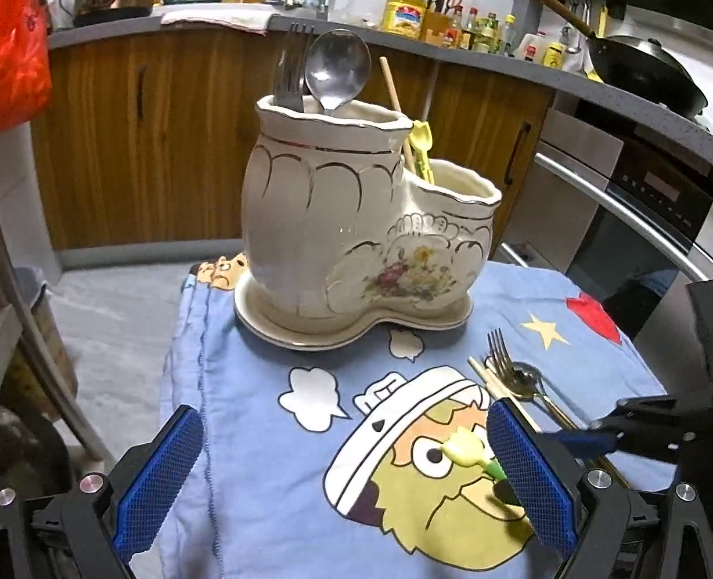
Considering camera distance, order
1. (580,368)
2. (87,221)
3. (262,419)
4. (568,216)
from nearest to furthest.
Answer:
(262,419) → (580,368) → (568,216) → (87,221)

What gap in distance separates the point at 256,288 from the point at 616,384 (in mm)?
328

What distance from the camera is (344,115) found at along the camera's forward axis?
20.6cm

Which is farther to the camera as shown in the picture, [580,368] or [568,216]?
[568,216]

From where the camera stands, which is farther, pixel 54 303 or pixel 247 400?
pixel 54 303

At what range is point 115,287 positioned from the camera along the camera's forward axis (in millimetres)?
949

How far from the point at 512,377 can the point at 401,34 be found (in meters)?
1.384

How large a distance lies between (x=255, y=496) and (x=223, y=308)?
136 mm

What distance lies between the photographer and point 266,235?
181 millimetres

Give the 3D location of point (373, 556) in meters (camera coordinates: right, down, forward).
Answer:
(0.009, 0.127, 0.137)

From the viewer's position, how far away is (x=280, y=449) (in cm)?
17.6

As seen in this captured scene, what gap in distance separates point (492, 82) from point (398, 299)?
0.763 meters

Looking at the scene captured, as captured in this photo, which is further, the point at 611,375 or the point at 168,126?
the point at 168,126

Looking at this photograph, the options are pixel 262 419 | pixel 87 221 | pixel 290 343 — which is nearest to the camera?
pixel 262 419

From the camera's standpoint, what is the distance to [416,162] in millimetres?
253

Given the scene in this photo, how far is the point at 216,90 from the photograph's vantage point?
0.795 m

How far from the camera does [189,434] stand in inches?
3.81

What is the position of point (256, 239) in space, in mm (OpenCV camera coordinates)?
(-54, -28, 188)

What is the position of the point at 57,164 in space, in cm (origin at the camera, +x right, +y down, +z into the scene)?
(-86.5, -38.1, 72.2)

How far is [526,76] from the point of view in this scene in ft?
1.938

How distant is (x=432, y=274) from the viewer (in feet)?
0.736

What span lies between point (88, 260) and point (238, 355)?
111.4 cm

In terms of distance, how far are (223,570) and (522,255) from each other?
0.755 m
